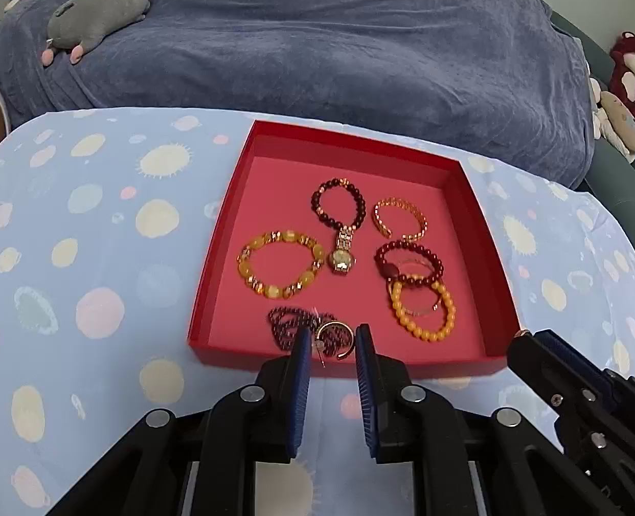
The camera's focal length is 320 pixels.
<question>9.2 cm: is the spot at x=137, y=307 farther than that from the camera? Write 1 for yes and 0 for no.</question>
<answer>1</answer>
<question>For the spot at x=125, y=71 and the spot at x=587, y=215, how much farther from the camera is the first? (in cm)</question>
<answer>19.3 cm</answer>
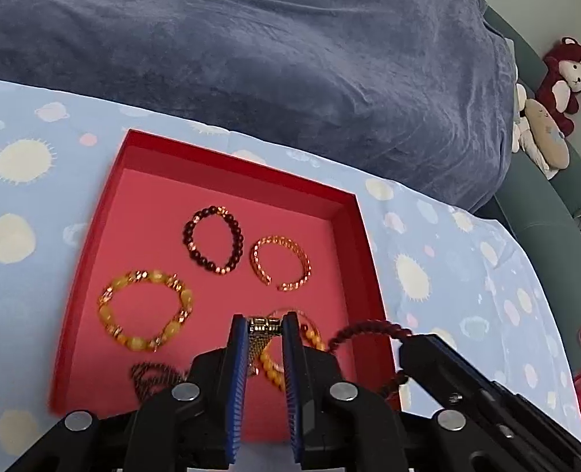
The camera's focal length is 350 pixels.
<question>200 cm: is the spot at x=553, y=210 farther than that from the camera? Write 1 for yes and 0 for no.</question>
<answer>0</answer>
<question>For the spot at x=478, y=153 and the spot at x=466, y=250, how much farther from the camera is the first? (in cm)</question>
<answer>55.5 cm</answer>
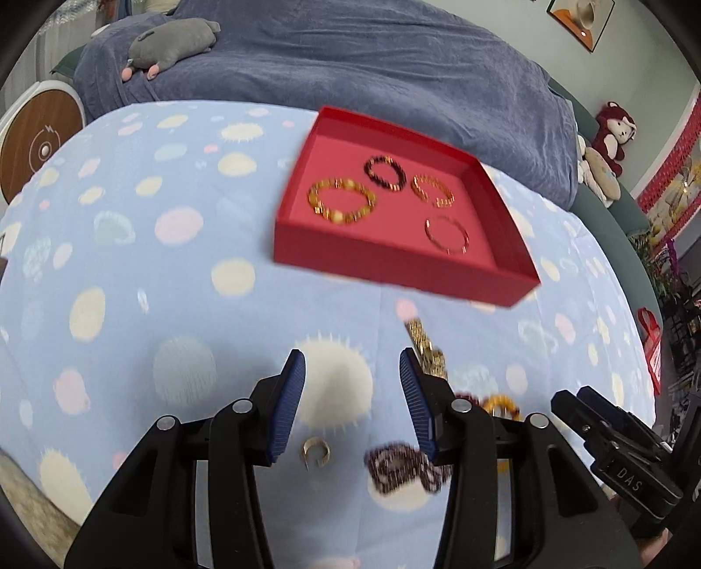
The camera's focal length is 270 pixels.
<question>37 cm: is the spot at x=250, y=287 farther than that from the camera? Write 1 for yes and 0 for no.</question>
<answer>0</answer>
<question>For the spot at x=387, y=147 and the spot at x=322, y=176, how much farther from the camera is the first? (in cm)</question>
<answer>6.5 cm</answer>
